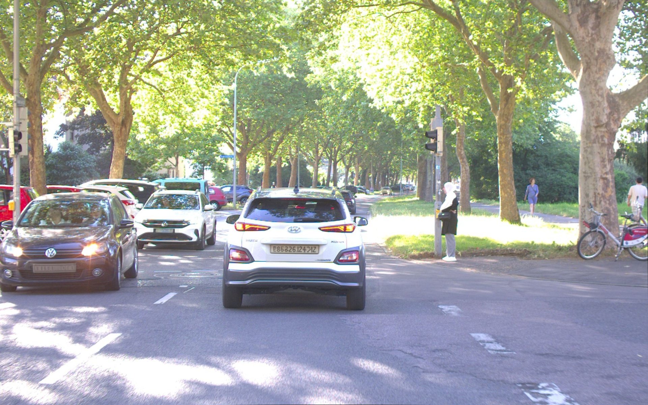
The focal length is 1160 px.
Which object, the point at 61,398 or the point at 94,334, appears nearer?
the point at 61,398

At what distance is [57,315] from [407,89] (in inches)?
1509

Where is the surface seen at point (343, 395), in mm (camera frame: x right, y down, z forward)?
(161, 1480, 8771)

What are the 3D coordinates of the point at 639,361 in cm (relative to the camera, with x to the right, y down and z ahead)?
(288, 147, 1049)

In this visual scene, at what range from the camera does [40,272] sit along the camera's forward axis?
16.2 meters

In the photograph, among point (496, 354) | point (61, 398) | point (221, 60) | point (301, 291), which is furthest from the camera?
point (221, 60)

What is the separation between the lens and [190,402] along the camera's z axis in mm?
8449

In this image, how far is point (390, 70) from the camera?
4404cm

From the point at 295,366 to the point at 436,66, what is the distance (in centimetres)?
3455

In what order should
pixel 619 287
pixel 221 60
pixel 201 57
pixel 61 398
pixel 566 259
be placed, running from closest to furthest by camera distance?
pixel 61 398, pixel 619 287, pixel 566 259, pixel 221 60, pixel 201 57

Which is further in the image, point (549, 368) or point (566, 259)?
point (566, 259)

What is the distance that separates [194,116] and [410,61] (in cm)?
981

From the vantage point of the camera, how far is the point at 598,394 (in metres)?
8.88

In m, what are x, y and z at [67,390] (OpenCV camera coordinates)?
(-1.96, 1.47, 8.92)

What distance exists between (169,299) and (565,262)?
1048cm

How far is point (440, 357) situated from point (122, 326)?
12.8 feet

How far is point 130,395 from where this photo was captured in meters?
8.73

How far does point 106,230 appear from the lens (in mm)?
17208

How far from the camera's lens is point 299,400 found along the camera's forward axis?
27.9ft

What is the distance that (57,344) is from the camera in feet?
37.7

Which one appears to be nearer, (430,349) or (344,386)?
(344,386)

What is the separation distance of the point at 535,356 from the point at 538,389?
6.43 ft

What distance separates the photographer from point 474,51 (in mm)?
43485
